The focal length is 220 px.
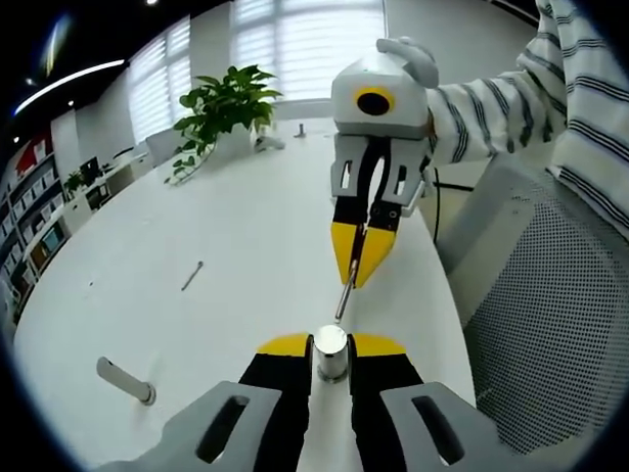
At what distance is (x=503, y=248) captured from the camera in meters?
0.181

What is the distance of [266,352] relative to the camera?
8.5cm

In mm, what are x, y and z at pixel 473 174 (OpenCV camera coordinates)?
(1793, -722, 1922)

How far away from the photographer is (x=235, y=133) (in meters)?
0.694

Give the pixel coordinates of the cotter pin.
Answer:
(344, 295)

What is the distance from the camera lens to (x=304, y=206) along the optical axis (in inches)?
14.86

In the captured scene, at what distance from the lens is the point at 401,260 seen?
0.253m

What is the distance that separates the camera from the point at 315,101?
6.469 feet

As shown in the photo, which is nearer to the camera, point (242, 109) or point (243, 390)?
point (243, 390)

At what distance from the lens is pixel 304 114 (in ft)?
6.798

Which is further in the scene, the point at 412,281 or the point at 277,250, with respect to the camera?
the point at 277,250

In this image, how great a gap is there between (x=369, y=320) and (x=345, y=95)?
0.192 meters

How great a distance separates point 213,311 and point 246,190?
31.5 cm

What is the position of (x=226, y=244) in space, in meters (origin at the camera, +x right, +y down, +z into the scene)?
(-0.131, 0.012, 0.305)

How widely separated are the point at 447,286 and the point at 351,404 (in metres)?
0.166

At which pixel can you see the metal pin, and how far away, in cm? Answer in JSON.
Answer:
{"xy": [331, 354], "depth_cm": 10.9}

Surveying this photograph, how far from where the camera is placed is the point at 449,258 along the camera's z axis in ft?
0.852

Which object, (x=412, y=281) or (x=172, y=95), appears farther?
(x=172, y=95)

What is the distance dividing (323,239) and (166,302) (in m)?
0.230
